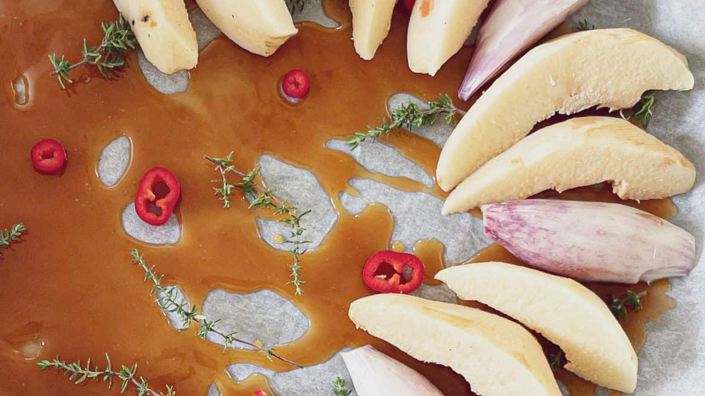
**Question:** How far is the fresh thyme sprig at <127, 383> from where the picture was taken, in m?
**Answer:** Roughly 0.431 metres.

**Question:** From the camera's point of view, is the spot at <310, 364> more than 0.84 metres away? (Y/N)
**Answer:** N.

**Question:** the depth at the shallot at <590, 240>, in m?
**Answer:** Roughly 0.417 metres.

